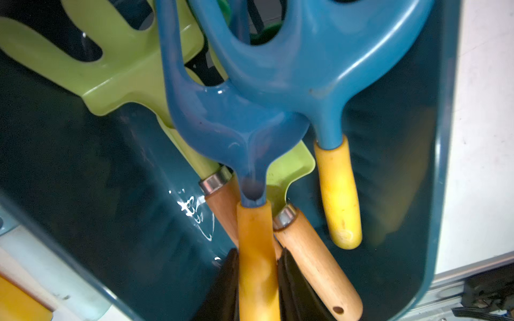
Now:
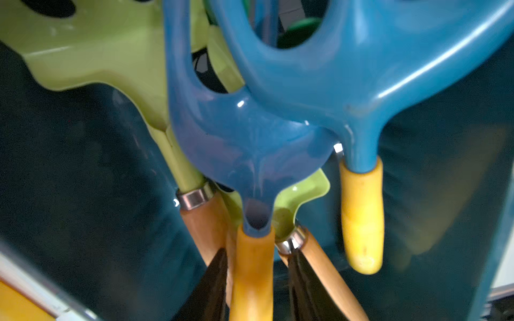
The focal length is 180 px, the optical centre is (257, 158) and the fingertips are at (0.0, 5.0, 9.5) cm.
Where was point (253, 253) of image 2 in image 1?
[251, 221]
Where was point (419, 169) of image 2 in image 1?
[382, 151]
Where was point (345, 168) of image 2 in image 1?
[317, 146]
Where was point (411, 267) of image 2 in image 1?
[386, 245]
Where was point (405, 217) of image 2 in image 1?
[379, 197]
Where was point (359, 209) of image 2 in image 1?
[332, 182]
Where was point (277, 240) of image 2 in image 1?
[273, 216]
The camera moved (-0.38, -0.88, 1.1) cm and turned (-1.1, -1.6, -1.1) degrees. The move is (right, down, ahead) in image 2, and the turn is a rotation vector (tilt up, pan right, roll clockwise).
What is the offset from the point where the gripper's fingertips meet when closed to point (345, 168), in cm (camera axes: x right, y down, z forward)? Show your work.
Same point in image 1: (317, 146)
Lens distortion: small, but non-square pixels can throw off triangulation
Estimated depth ≈ 8.0 cm
Right of the camera = (x − centre x) × depth ÷ focal length = (345 − 257) × 8.0 ÷ 180 = 3.9 cm
Down from the camera = (y − centre y) × depth ÷ focal length = (168 − 158) × 8.0 ÷ 180 = 0.4 cm
From the fingertips = (right, down, depth) − fingertips = (3.9, 0.4, 8.0) − (0.0, 5.0, 9.5) = (3.9, -4.6, -1.5) cm
If I closed now, would that point be between the fingertips? no
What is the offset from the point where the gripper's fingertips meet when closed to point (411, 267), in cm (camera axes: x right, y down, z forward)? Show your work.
Same point in image 1: (386, 245)
Lens distortion: small
Without the rotation = (386, 245) rotated by (1.1, 1.6, 1.1) degrees = (391, 245)
Shift in y = 245 − 267 = -22 px
Pixels from centre = 245 − 158 = 87 px
Depth = (focal length × move down − pixels from centre × move ahead) ÷ shift = (180 × (-0.88) − 87 × 1.1) ÷ (-22) = (-158.4 − 95.7) ÷ (-22) = -254.1 ÷ (-22) = 11.5 cm
Right of the camera ≈ 9.9 cm
Down from the camera ≈ 6.6 cm
From the fingertips = (right, down, depth) − fingertips = (9.9, 6.6, 11.5) − (0.0, 5.0, 9.5) = (9.9, 1.6, 2.0) cm
If I closed now, would that point be between the fingertips? no
